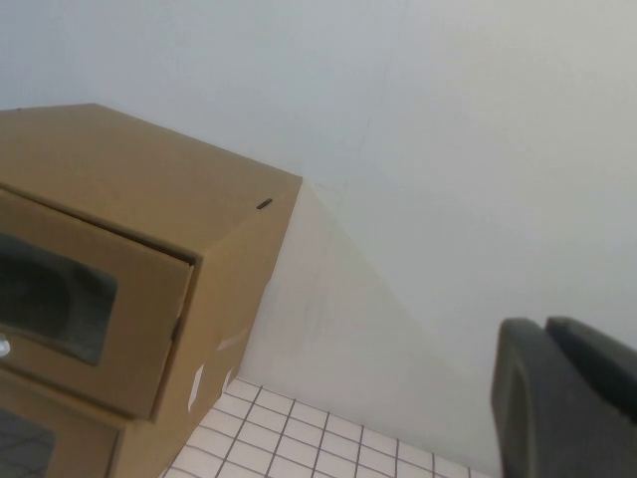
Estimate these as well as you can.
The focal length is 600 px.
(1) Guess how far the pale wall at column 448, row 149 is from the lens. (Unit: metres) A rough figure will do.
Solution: 0.69 metres
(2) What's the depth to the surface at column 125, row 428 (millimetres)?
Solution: 444 millimetres
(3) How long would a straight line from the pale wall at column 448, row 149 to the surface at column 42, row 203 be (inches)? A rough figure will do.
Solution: 17 inches
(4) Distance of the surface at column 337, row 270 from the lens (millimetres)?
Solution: 751 millimetres
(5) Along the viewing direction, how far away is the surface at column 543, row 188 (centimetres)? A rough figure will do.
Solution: 68 centimetres
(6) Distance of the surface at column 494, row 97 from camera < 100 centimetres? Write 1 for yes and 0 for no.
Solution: 1
